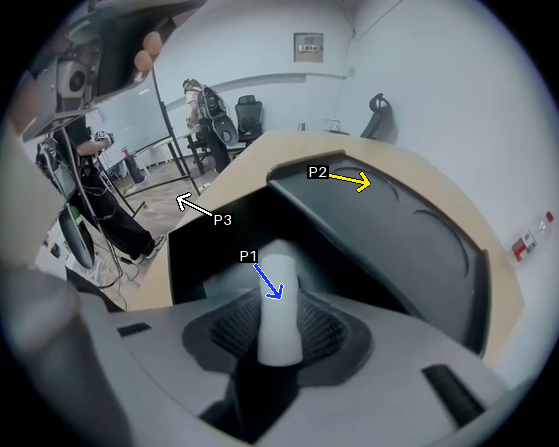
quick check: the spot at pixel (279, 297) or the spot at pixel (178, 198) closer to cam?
the spot at pixel (279, 297)

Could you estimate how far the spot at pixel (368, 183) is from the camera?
about 14.3 cm

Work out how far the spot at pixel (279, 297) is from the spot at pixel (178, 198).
about 233.3 cm

